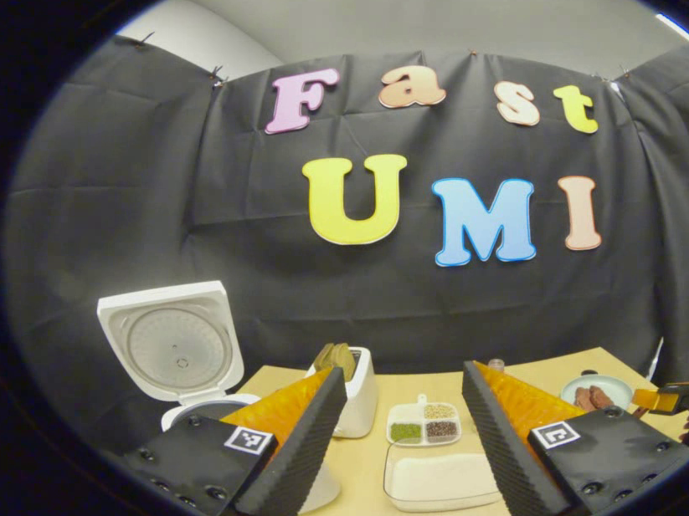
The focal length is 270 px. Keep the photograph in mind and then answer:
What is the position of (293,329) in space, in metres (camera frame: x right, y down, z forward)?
(-0.198, 0.300, 0.953)

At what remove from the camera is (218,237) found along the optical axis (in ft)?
3.184

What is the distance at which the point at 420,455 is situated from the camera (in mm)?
408

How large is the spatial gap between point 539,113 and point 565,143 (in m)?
0.170

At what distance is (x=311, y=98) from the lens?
867 mm

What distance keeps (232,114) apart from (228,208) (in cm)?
48.5

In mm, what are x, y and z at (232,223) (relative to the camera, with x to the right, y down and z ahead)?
(-434, -143, 955)

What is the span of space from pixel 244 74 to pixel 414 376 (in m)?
1.912

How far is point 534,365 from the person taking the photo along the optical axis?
641mm

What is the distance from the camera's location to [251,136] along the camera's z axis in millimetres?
921

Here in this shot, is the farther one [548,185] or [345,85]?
[345,85]

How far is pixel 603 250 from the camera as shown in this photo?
654 mm

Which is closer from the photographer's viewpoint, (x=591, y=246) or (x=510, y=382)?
(x=510, y=382)

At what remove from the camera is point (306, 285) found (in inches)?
36.41

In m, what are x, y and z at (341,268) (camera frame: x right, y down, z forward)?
(-0.009, 0.041, 0.895)

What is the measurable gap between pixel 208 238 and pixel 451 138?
1.000 metres

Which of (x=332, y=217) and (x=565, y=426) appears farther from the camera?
(x=332, y=217)

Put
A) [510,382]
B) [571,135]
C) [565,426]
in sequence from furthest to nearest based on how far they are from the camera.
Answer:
[571,135] > [510,382] > [565,426]

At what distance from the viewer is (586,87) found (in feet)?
1.853

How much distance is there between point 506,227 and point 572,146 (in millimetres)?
501

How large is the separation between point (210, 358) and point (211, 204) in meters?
0.734

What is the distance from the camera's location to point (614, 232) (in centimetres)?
62.7

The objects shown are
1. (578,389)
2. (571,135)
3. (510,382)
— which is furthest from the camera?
(571,135)
